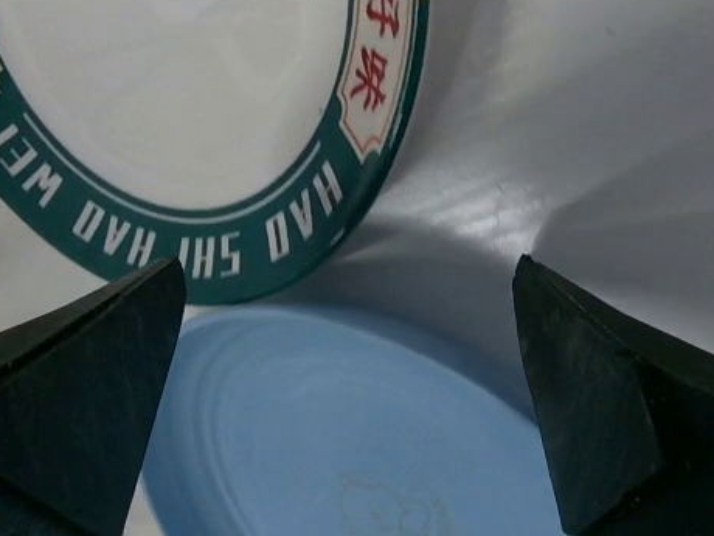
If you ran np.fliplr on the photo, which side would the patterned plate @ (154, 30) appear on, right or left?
right

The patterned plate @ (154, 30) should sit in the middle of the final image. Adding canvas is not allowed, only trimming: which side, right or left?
right

